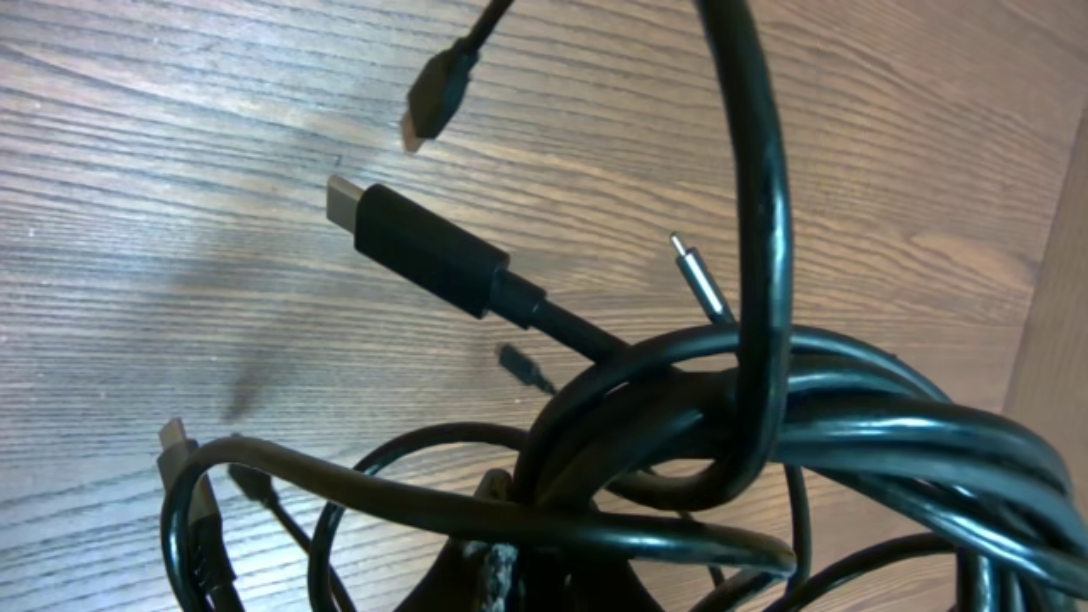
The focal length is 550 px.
Query: Edge to edge, how wide is the smaller plug in centimeters? Answer in a sentence.
Result: Edge to edge, the smaller plug spans 2.2 cm.
Query: How far into the scene is the smaller plug, counting from the camera in centimeters? Answer in a sentence.
Result: The smaller plug has a depth from the camera of 27.1 cm.
Query: How long is the smaller plug at its longest point in centimeters? Answer in a sentence.
Result: The actual length of the smaller plug is close to 6.2 cm.
